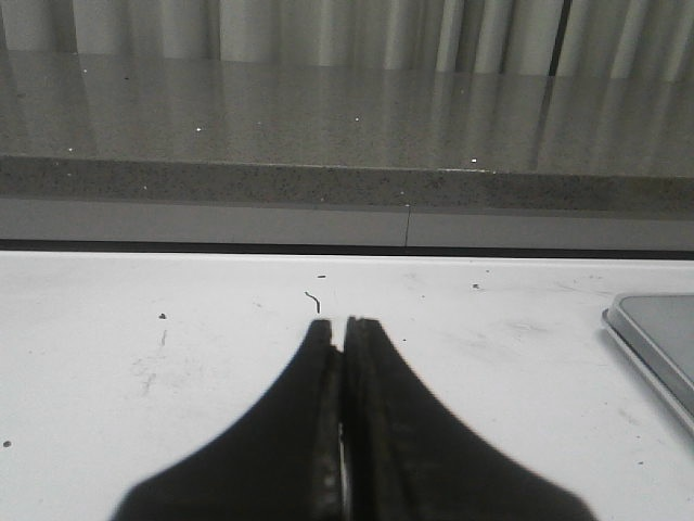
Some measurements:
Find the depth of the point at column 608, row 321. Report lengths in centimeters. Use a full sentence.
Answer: Looking through the camera, the point at column 608, row 321 is about 42 cm away.
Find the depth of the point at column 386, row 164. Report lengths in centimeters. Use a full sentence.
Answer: Looking through the camera, the point at column 386, row 164 is about 52 cm away.
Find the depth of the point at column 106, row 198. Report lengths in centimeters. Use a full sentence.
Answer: Looking through the camera, the point at column 106, row 198 is about 51 cm away.
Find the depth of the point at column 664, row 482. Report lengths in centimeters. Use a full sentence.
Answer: Looking through the camera, the point at column 664, row 482 is about 31 cm away.
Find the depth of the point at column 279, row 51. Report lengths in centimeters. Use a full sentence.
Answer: Looking through the camera, the point at column 279, row 51 is about 109 cm away.
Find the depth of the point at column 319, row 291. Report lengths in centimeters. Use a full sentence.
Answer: Looking through the camera, the point at column 319, row 291 is about 48 cm away.
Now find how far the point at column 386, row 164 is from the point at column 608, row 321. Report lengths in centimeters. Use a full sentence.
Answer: The segment joining the point at column 608, row 321 and the point at column 386, row 164 has a length of 24 cm.
